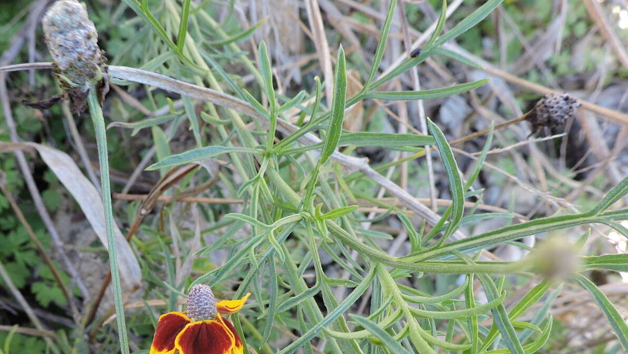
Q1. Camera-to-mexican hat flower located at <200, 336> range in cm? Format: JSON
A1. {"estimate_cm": 14}

